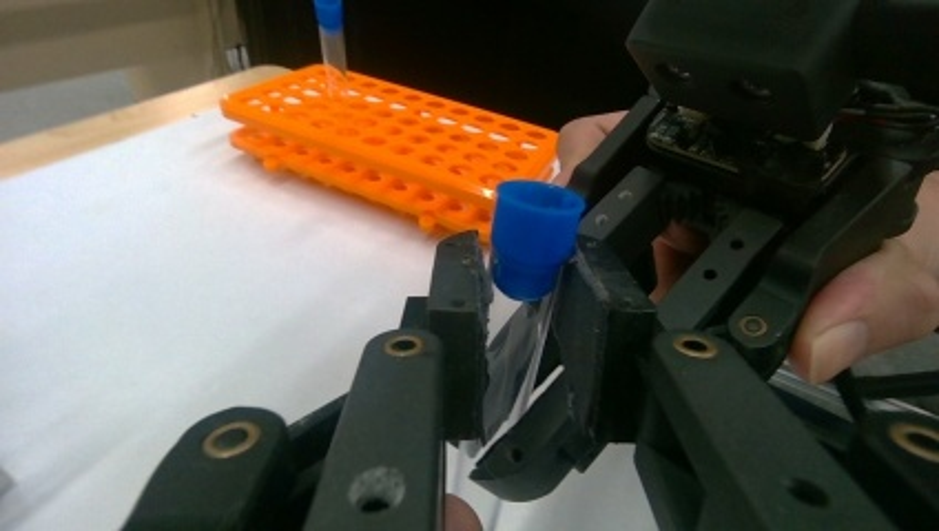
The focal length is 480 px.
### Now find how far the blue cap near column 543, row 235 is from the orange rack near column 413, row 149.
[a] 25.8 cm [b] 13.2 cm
a

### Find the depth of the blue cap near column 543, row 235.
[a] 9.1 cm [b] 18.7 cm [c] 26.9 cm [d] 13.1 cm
a

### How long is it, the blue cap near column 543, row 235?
2.4 cm

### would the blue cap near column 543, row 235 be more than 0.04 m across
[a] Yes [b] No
b

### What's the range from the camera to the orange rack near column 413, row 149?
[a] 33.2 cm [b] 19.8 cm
a

